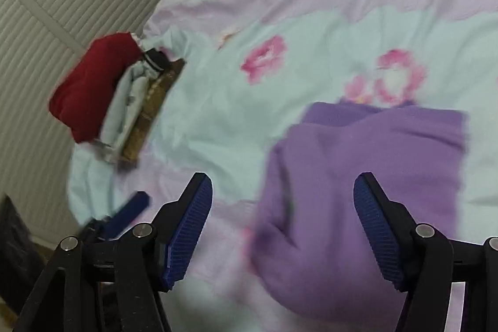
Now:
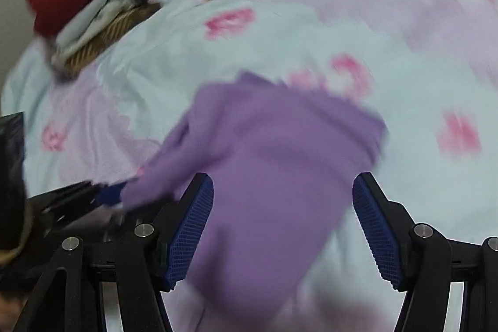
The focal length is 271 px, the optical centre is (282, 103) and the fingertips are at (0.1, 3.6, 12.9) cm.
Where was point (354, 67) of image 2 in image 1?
[402, 58]
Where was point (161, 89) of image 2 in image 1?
[230, 148]
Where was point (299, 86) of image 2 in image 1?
[358, 98]
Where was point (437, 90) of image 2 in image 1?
[483, 52]
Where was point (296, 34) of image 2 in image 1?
[332, 44]
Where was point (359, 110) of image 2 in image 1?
[436, 108]
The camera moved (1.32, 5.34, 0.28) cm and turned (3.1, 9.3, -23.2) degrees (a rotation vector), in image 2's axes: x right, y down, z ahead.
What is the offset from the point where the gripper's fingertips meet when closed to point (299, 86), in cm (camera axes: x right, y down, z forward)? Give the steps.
Match in image 1: (358, 98)
Lens distortion: small
Corrected for the turn = (358, 98) rotated by (-3.1, -9.3, 23.2) degrees = (307, 133)
Disparity in y = 133 - 86 = 47 px
Pixels from centre = 133 - 103 = 30 px
Depth = (focal length * move down - pixels from centre * move ahead) / disparity = (271 * 5.34 - 30 * 0.28) / 47 = (1447.14 - 8.4) / 47 = 1438.74 / 47 = 30.6 cm
Right of the camera = (x - centre x) * depth / focal length = (299 - 282) * 30.6 / 271 = 1.9 cm
Down from the camera = (y - centre y) * depth / focal length = (86 - 103) * 30.6 / 271 = -1.9 cm
Offset = (right, down, depth) - fingertips = (1.9, -1.9, 30.6) - (0.1, 3.6, 12.9) = (1.8, -5.5, 17.7) cm
Between the fingers? no
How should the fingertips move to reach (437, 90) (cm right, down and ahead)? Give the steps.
Match in image 1: (483, 52)
Lens distortion: too large to triangulate
Depth by eye ≈ 25.0 cm
Right of the camera ≈ 16.2 cm
Down from the camera ≈ -1.3 cm
Offset = (right, down, depth) - fingertips = (16.2, -1.3, 25.0) - (0.1, 3.6, 12.9) = (16.1, -4.9, 12.1) cm
Between the fingers? no
